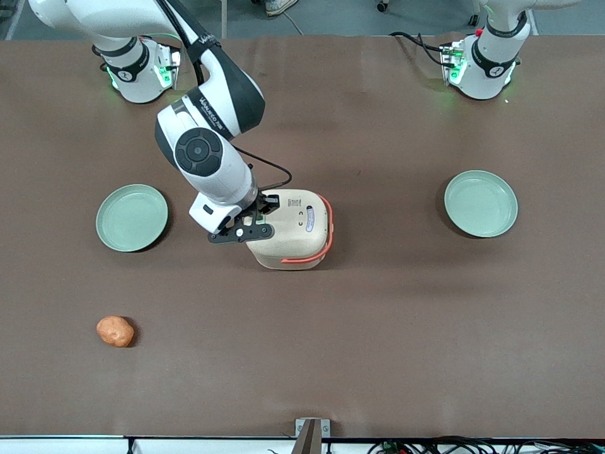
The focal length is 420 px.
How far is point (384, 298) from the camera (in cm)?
106.6
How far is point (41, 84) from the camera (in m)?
1.325
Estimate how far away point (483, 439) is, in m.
0.945
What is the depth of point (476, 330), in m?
1.033
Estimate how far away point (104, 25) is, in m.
0.612
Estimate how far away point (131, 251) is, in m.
1.123
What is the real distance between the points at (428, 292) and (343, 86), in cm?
67.1
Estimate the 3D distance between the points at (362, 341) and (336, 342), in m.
0.064
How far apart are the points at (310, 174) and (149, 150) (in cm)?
48.7
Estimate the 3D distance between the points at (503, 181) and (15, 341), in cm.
135.3
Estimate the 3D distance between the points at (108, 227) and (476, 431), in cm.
106.3
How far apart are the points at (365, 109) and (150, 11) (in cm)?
78.7
